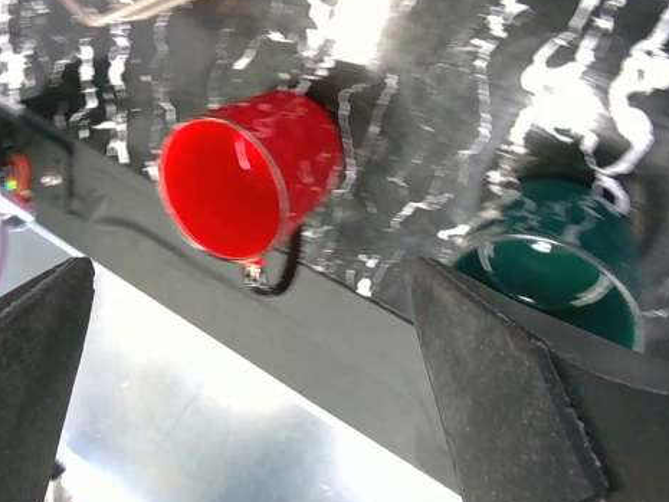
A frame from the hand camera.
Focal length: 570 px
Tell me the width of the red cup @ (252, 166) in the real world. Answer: Best guess: 9.4 cm.
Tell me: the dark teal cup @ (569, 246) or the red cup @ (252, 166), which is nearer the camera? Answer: Pretty sure it's the dark teal cup.
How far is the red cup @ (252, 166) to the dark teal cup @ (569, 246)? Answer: I get 21.3 cm.
